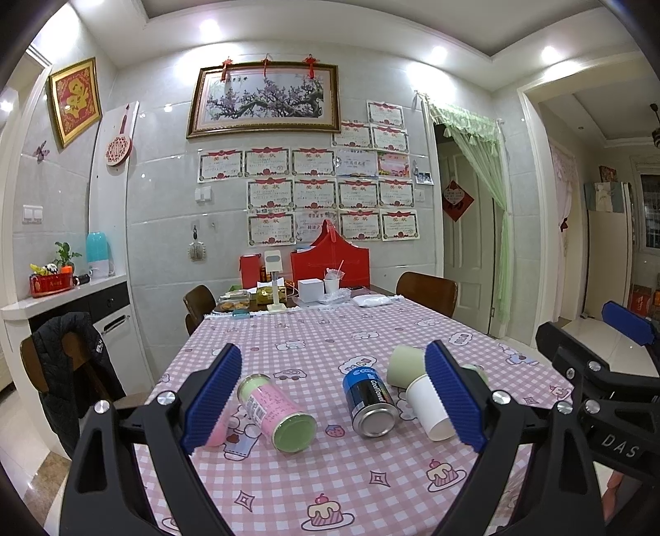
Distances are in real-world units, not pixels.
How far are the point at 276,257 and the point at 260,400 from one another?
0.711m

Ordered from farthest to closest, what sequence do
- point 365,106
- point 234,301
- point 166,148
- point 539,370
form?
point 365,106, point 166,148, point 234,301, point 539,370

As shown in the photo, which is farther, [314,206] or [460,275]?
[460,275]

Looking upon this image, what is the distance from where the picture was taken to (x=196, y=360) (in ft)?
1.775

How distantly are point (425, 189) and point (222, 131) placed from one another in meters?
1.405

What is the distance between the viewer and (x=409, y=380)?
39.5 centimetres

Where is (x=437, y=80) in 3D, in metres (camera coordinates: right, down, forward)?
(0.903, -1.673, 1.561)

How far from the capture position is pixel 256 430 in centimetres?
32.4

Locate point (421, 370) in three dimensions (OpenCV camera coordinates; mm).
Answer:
(151, 159, 387)

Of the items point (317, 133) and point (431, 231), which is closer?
point (317, 133)

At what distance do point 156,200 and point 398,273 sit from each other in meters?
1.637

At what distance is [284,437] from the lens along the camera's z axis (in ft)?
0.874

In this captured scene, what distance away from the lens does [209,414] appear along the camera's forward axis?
0.253 feet

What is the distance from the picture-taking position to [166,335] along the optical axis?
4.401 feet

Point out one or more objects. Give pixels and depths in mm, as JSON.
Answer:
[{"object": "pink-labelled can", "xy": [276, 413], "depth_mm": 284}]

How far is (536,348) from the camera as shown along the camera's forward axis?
1.720 m

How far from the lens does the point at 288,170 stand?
1.411 m

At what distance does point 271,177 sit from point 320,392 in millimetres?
1289
